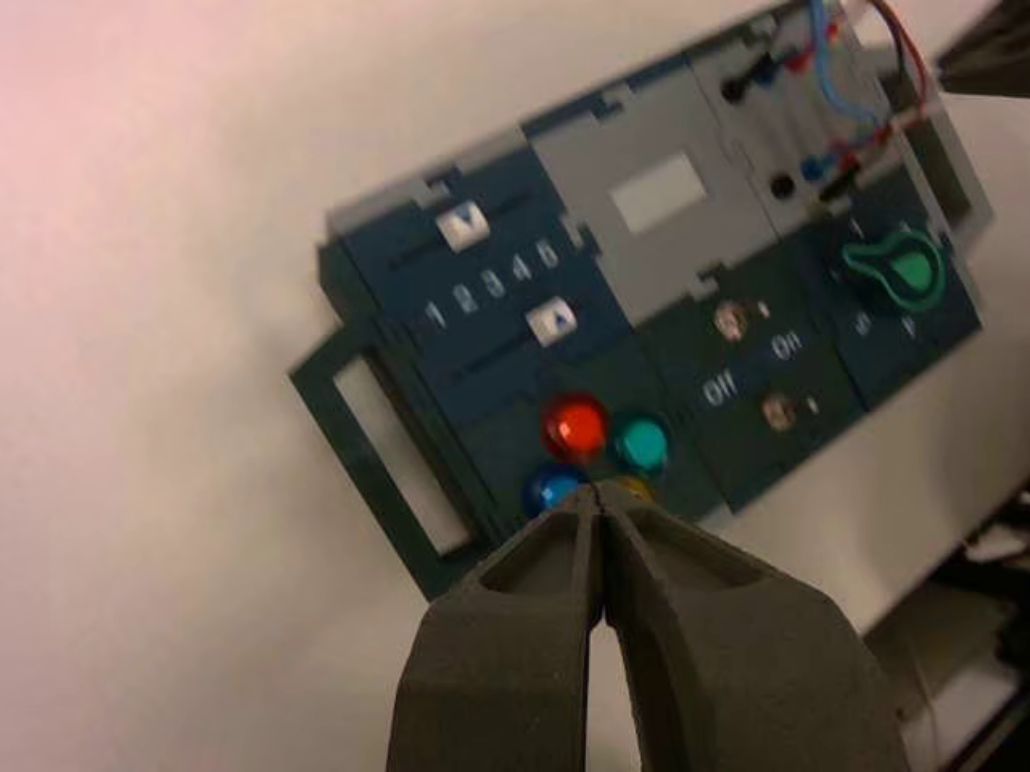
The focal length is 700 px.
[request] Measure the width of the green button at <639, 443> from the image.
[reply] roughly 2.5 centimeters
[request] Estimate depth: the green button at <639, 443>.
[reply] roughly 32.5 centimeters
